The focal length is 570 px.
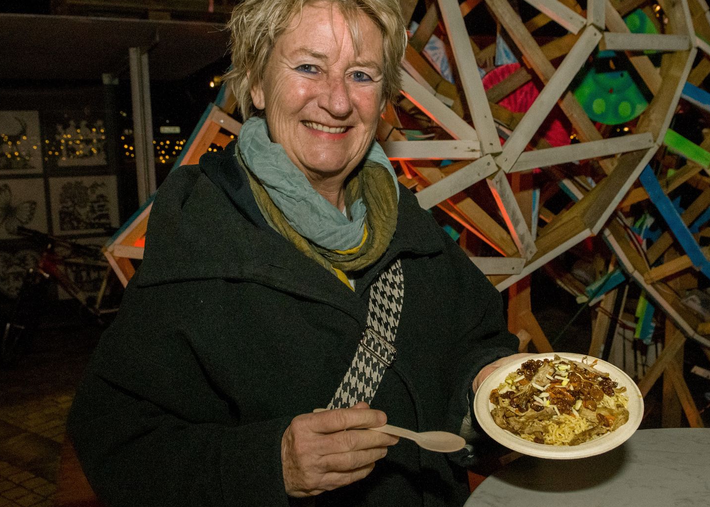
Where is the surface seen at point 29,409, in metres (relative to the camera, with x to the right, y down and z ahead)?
(-3.07, 1.47, 5.40)

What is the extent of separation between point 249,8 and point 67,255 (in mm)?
6421

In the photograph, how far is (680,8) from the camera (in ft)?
12.5

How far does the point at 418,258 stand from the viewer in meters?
1.91

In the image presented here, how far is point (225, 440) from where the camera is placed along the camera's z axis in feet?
4.48

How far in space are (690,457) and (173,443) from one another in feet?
5.09

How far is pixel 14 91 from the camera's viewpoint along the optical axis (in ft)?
21.9

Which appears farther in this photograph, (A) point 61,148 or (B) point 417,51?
(A) point 61,148

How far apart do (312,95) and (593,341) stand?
420cm

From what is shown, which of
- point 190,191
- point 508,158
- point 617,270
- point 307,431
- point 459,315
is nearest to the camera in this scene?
point 307,431

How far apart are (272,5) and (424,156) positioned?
1661 mm

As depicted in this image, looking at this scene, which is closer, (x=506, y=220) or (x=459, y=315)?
(x=459, y=315)

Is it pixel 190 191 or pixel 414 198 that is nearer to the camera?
pixel 190 191

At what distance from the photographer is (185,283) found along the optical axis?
144 cm

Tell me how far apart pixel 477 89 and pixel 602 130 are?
6.34 feet

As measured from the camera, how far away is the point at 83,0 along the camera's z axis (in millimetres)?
5130

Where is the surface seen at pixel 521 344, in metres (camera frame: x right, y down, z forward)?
(1.22, 0.67, 4.20)

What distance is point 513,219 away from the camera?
3.49 m

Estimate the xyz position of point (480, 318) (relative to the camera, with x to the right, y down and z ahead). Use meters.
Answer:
(0.45, 0.23, 2.05)

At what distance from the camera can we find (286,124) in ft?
5.61

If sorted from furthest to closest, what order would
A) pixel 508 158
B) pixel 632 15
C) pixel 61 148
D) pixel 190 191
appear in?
pixel 61 148 > pixel 632 15 > pixel 508 158 > pixel 190 191

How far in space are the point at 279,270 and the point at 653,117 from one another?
3.41 m

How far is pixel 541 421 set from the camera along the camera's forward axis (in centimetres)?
153
